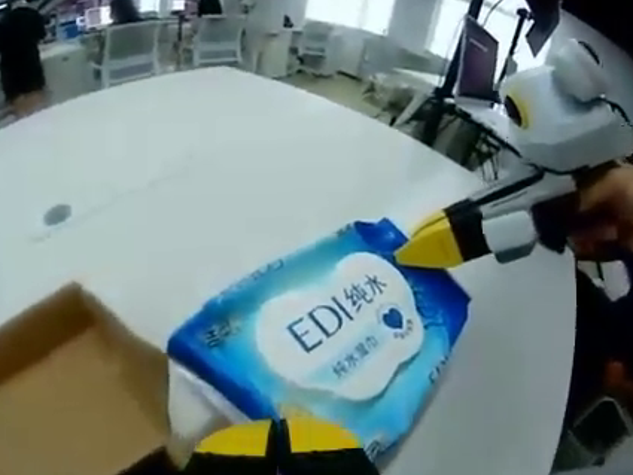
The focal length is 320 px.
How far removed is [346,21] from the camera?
13.285 feet

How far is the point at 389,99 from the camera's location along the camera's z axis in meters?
2.269

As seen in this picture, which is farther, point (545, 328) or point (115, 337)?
point (545, 328)

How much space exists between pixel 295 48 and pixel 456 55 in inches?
156.38

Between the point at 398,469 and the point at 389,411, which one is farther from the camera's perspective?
the point at 398,469

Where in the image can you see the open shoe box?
(0,451)

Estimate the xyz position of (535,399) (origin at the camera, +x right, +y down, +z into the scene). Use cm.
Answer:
(24.2, 15.8, 24.2)

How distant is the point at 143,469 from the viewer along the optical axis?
89mm

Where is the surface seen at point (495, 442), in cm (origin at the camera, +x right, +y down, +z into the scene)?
(16.7, 17.2, 20.2)

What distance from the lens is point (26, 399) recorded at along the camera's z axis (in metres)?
0.128

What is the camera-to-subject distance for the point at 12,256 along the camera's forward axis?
229 mm

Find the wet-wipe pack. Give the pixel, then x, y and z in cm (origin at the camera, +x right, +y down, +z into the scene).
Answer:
(331, 334), at (0.8, 4.8, 15.3)

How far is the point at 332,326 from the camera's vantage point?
15.7 centimetres

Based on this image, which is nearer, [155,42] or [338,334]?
[338,334]

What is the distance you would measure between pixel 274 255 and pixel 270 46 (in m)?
3.715

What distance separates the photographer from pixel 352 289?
179mm

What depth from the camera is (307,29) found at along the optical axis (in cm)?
379.2

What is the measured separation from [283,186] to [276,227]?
8.7cm

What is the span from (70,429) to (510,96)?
36.0 cm
